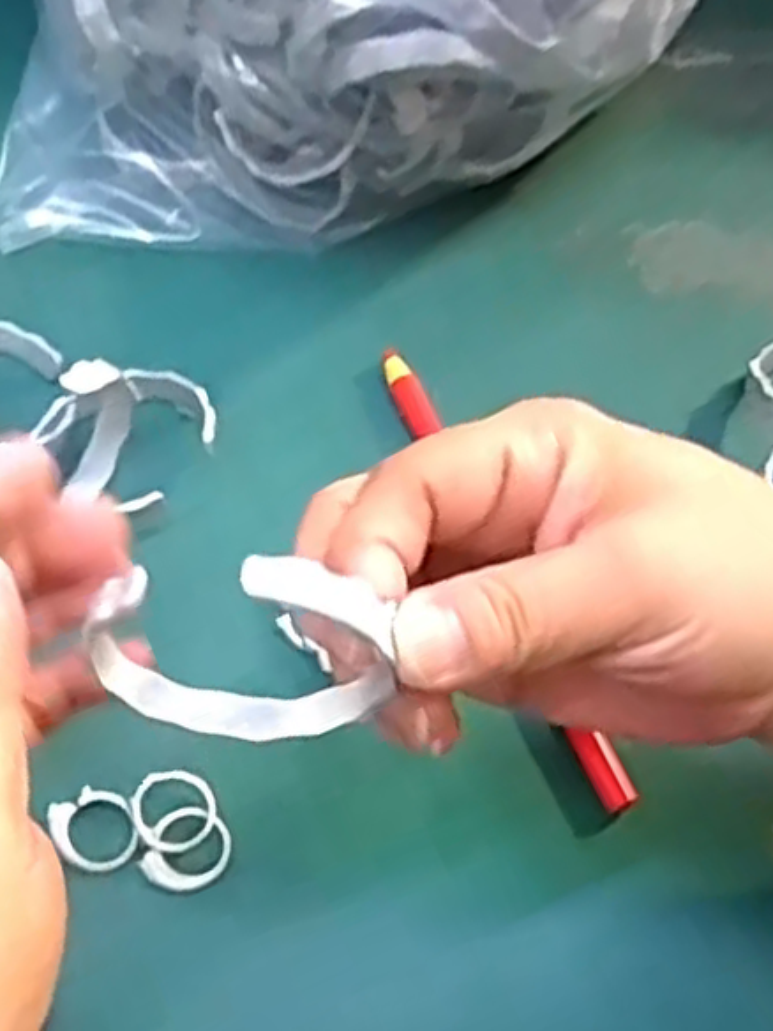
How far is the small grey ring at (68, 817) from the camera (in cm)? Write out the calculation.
Edge pixels: (46, 830), (139, 830)
True span ≈ 2.5 cm
Span in pixels = 139 − 46 = 93 px
Focal length ≈ 1150 px
Depth = focal length × true span ÷ span in pixels = 1150 × 2.5 ÷ 93 = 30.9 cm
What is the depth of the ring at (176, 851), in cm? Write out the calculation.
Edge pixels: (141, 853), (232, 853)
True span ≈ 2.4 cm
Span in pixels = 232 − 141 = 91 px
Depth = focal length × true span ÷ span in pixels = 1150 × 2.4 ÷ 91 = 30.3 cm
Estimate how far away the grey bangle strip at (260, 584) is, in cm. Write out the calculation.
Edge pixels: (85, 650), (391, 642)
True span ≈ 6.2 cm
Span in pixels = √((391 − 85)² + (650 − 642)²) = 306 px
Depth = focal length × true span ÷ span in pixels = 1150 × 6.2 ÷ 306 = 23.3 cm
